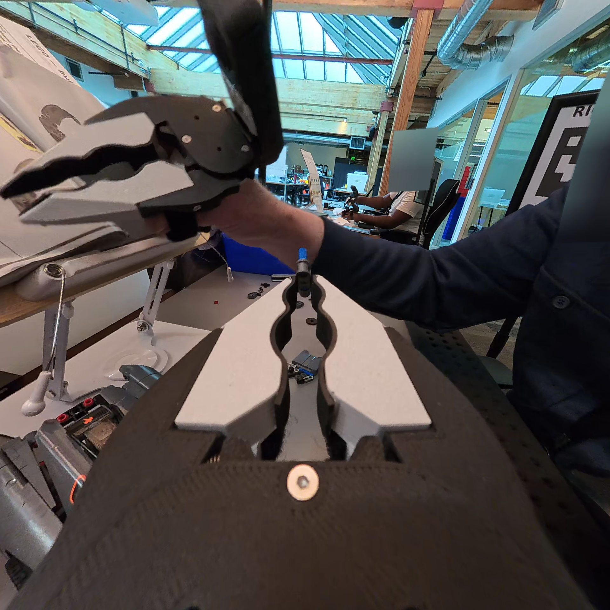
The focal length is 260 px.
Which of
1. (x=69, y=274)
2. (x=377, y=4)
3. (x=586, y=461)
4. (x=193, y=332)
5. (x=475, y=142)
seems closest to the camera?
(x=69, y=274)

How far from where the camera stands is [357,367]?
79 mm

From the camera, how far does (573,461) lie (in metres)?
0.259

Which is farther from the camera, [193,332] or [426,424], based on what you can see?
[193,332]

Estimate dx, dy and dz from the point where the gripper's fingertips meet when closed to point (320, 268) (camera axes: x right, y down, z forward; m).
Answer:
(0.019, -0.029, 0.160)

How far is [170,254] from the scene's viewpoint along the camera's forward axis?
0.308 m

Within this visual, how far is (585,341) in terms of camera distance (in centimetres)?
25.8

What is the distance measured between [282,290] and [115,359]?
0.340 meters

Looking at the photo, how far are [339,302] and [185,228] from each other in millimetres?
160

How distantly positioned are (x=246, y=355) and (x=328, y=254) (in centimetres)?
23.7

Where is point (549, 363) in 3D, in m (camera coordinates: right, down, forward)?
(0.282, 0.067, 0.296)

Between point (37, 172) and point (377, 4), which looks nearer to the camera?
point (37, 172)

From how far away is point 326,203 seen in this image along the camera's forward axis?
3202 mm

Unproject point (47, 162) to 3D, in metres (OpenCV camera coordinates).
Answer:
(-0.157, -0.087, 0.156)

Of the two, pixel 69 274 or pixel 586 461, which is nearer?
pixel 69 274

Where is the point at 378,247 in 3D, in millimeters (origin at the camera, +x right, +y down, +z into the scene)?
(94, -74, 326)

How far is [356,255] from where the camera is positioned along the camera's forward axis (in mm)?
312

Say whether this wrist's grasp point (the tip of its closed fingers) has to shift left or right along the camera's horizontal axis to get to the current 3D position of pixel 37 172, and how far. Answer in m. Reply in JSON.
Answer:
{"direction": "left", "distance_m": 0.162}

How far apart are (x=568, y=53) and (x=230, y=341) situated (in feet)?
15.180

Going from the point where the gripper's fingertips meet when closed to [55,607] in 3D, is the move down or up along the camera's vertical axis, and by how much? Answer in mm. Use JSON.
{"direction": "down", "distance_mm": 58}

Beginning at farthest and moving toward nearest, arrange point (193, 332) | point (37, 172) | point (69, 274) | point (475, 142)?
point (475, 142) > point (193, 332) > point (69, 274) > point (37, 172)

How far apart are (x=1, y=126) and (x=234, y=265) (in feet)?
1.690

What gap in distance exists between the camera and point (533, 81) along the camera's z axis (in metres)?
3.041

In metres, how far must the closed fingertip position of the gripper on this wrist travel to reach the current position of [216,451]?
0.107

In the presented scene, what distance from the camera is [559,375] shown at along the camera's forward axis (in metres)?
0.285

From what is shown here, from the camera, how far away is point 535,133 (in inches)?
117.97

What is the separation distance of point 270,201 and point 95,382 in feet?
0.988
